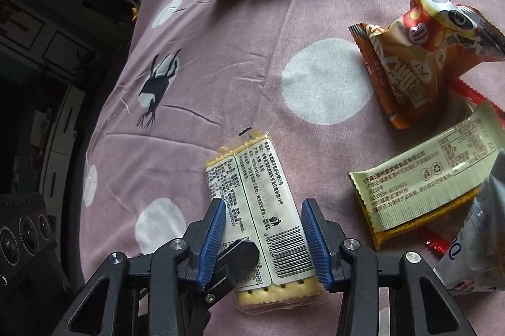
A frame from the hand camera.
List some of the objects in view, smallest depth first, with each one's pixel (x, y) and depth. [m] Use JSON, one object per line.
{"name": "red snack packet", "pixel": [430, 239], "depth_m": 0.081}
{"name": "cracker packet", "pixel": [247, 173], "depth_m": 0.124}

